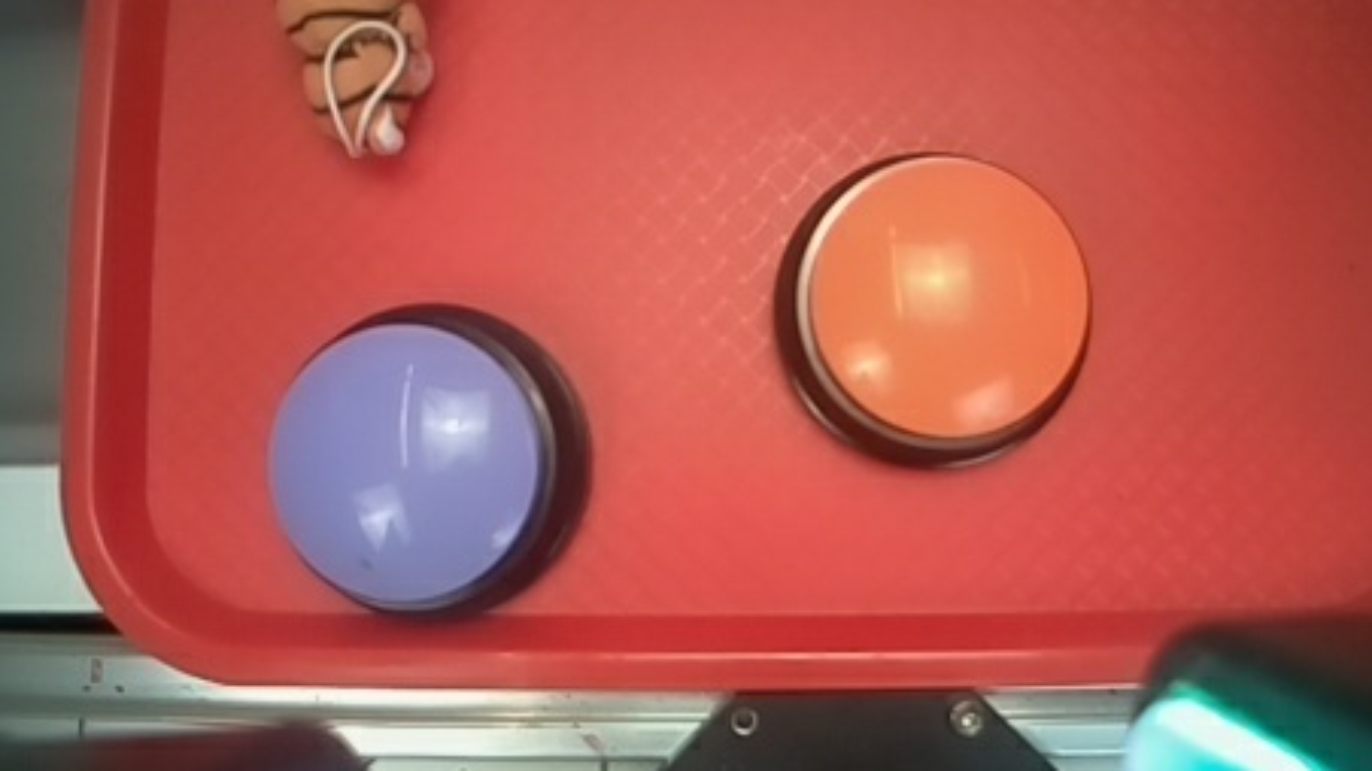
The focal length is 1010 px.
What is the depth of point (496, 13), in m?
0.29
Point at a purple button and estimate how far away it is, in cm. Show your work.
Location: (408, 465)
Edges: (329, 580), (484, 348)
Span in pixels = √((484 - 329)² + (580 - 348)²) = 279 px
Actual span ≈ 7.0 cm
Distance from the camera = focal length × actual span / span in pixels = 1010 × 7.0 / 279 = 25.3 cm
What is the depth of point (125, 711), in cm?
27.5
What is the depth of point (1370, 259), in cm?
28.8
